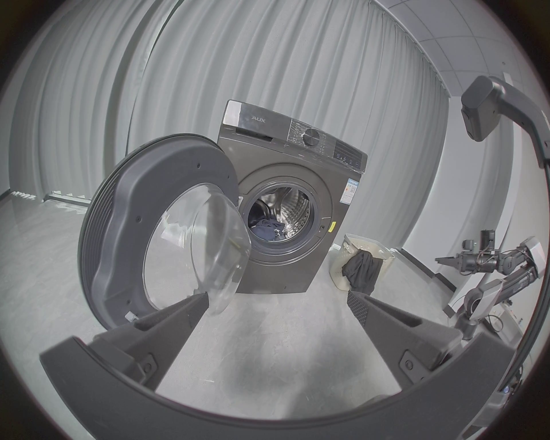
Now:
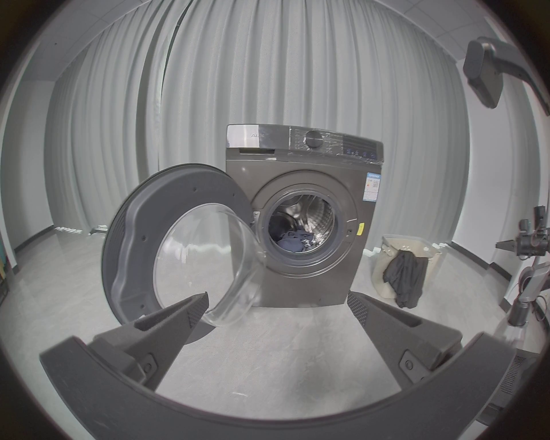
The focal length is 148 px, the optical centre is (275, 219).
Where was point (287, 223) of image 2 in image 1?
[260, 210]
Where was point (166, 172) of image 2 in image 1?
[172, 140]
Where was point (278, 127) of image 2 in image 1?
[280, 116]
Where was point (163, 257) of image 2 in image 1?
[156, 244]
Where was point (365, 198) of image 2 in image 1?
[342, 200]
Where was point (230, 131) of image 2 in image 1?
[230, 107]
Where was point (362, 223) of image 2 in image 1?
[334, 222]
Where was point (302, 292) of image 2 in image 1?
[271, 279]
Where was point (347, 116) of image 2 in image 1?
[334, 118]
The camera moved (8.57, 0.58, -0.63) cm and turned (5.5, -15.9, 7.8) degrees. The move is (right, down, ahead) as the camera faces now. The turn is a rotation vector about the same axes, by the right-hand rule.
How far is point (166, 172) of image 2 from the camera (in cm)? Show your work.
In image 1: (172, 140)
Lens distortion: too large to triangulate
Estimated depth ≈ 21.9 cm
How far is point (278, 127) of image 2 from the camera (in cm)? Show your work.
In image 1: (280, 116)
Lens distortion: too large to triangulate
Estimated depth ≈ 45.1 cm
